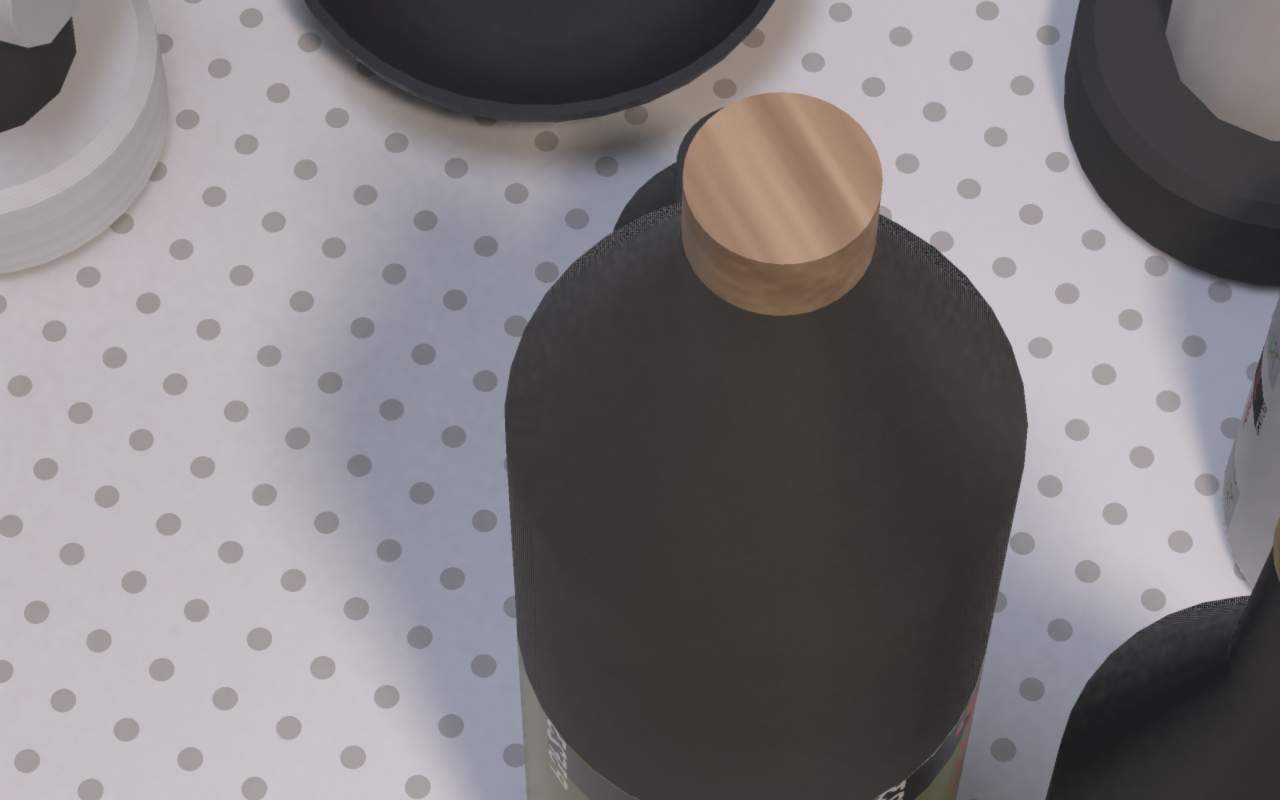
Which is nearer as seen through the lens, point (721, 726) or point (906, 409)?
point (906, 409)

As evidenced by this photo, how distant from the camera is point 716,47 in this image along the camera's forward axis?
91.9 centimetres

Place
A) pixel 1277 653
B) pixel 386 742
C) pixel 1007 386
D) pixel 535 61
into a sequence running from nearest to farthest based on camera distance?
pixel 1277 653 < pixel 1007 386 < pixel 386 742 < pixel 535 61

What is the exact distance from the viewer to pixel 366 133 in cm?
94.5

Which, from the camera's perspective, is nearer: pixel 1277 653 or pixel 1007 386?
pixel 1277 653

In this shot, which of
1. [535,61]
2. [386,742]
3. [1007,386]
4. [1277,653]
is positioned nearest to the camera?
[1277,653]

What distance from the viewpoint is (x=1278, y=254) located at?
2.980ft

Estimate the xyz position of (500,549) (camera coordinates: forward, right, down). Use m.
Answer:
(0.894, -0.032, 0.035)

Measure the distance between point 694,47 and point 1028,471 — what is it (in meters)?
0.134

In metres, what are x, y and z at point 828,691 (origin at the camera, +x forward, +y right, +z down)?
(0.645, 0.031, 0.049)

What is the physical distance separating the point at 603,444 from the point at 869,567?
0.155ft

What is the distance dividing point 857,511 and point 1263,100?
0.310 m

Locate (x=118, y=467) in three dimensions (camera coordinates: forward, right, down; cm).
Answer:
(90.3, -12.2, 1.6)

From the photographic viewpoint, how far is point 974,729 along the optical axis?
34.38 inches

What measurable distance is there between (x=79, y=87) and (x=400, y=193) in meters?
0.082

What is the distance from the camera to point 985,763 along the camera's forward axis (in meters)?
0.869

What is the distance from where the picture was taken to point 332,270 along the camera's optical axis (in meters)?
0.927

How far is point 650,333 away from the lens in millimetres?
607

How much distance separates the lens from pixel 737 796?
2.244 feet

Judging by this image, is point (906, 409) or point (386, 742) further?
point (386, 742)

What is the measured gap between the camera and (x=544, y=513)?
2.086 ft

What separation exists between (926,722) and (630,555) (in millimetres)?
85

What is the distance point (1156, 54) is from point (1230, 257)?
0.168 ft
